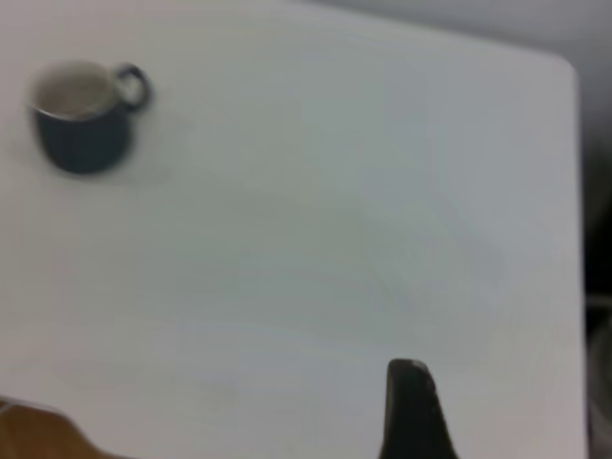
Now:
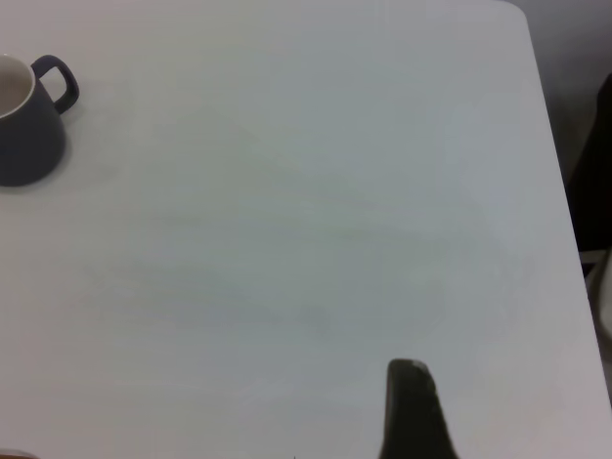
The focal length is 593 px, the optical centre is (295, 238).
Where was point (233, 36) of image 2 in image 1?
[294, 61]
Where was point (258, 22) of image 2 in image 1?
[319, 50]
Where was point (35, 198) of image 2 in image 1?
[99, 187]
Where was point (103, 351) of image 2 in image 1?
[139, 330]
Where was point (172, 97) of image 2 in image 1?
[231, 110]
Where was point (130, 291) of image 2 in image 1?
[170, 281]
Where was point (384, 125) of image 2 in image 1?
[421, 160]
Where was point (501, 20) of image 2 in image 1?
[548, 74]
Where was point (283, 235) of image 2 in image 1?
[312, 250]
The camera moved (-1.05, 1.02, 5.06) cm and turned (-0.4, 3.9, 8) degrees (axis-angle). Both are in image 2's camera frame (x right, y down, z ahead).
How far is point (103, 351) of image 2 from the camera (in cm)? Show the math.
Same point in image 1: (139, 330)
Lens distortion: small
With the camera's turn undone = (139, 330) rotated by (0.4, -3.9, -8) degrees = (110, 352)
Parallax in x = 110 - 103 = 7 px, too small to triangulate
Estimated depth ≈ 46.8 cm
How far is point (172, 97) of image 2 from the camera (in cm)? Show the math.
Same point in image 1: (231, 110)
Lens distortion: small
With the camera's turn undone = (231, 110) rotated by (0.4, -3.9, -8) degrees = (172, 117)
Parallax in y = 117 - 97 = 20 px
Pixels from centre = 117 - 238 = -121 px
Depth = (focal length · move down - pixels from centre · move ahead) / parallax = (593 · 1.02 - (-121) · 5.06) / 20 = (604.86 - (-612.26)) / 20 = 1217.12 / 20 = 60.9 cm
